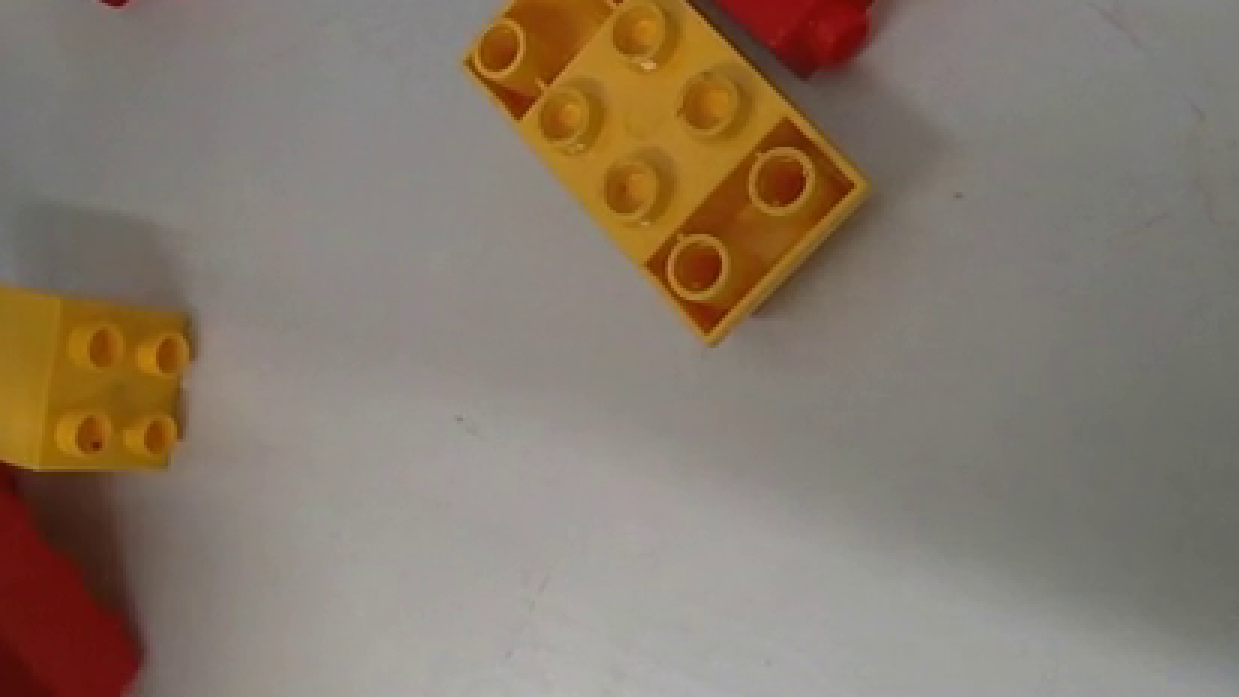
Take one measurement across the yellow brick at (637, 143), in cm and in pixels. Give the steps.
Actual span ≈ 3.0 cm
Endpoints: (581, 200), (732, 49)
Span in pixels = √((732 - 581)² + (200 - 49)²) = 214 px
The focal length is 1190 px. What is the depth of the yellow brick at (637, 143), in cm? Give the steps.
Depth = focal length · actual span / span in pixels = 1190 · 3.0 / 214 = 16.7 cm
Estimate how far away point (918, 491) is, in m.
0.17
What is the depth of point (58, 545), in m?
0.25
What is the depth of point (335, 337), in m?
0.22
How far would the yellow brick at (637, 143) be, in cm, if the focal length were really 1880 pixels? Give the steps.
Depth = focal length · actual span / span in pixels = 1880 · 3.0 / 214 = 26.4 cm
